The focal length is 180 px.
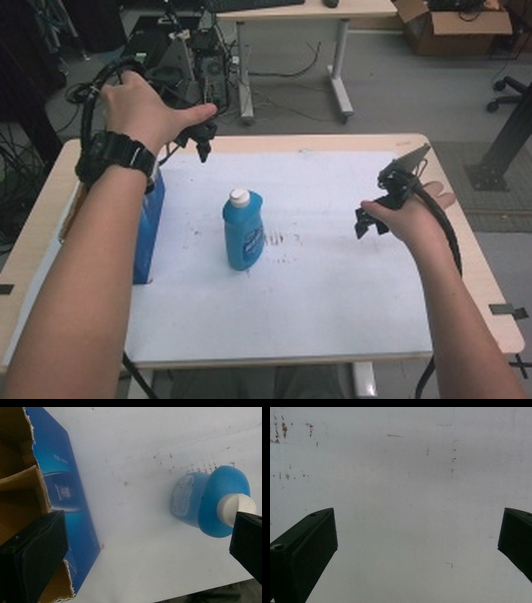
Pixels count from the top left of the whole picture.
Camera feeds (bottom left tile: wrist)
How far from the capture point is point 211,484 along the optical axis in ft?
0.642

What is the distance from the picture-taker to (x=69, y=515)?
241mm

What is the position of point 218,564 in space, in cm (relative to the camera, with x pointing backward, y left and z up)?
(-36.9, -18.1, -12.5)

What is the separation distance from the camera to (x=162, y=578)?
370mm

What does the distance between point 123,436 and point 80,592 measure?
0.332 meters

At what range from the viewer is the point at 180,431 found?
342mm

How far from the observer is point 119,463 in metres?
0.347

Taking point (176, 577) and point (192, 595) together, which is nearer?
point (176, 577)

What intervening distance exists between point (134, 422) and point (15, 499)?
251 millimetres

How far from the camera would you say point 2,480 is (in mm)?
187

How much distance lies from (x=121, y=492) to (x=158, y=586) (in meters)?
0.211

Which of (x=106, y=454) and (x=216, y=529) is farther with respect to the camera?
(x=106, y=454)

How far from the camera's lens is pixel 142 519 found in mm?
358

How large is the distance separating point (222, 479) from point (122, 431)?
22.2 cm

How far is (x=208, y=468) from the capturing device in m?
0.349

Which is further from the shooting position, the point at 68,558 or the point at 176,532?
the point at 176,532

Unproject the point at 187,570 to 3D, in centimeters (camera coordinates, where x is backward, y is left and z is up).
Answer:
(-36.9, -11.7, -13.7)
